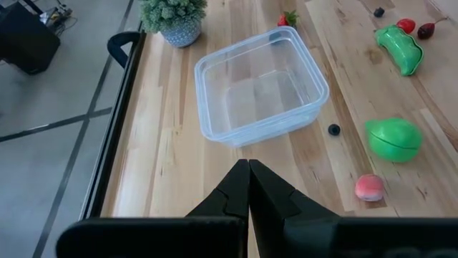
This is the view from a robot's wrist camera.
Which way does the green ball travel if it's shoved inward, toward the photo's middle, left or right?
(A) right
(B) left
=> (B) left
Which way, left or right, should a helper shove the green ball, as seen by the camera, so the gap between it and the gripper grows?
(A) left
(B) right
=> (B) right
